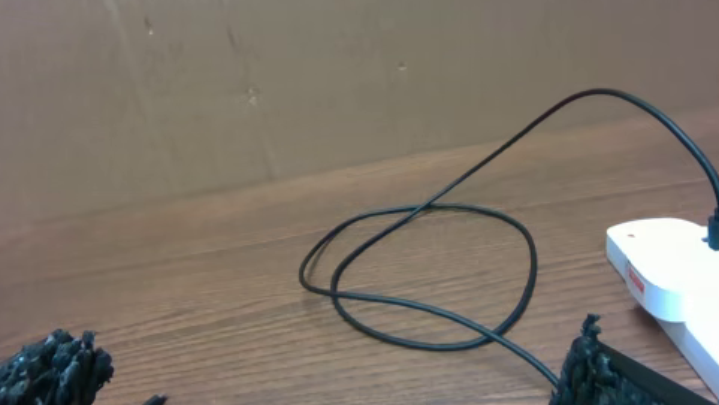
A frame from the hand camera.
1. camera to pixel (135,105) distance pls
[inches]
Looks like 24.3 inches.
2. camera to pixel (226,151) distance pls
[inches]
Looks like 25.3 inches.
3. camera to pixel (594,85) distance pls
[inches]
Looks like 23.1 inches.
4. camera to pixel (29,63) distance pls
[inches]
Looks like 23.4 inches.
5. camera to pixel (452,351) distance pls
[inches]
Looks like 13.2 inches.
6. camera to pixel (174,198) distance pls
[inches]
Looks like 26.5 inches.
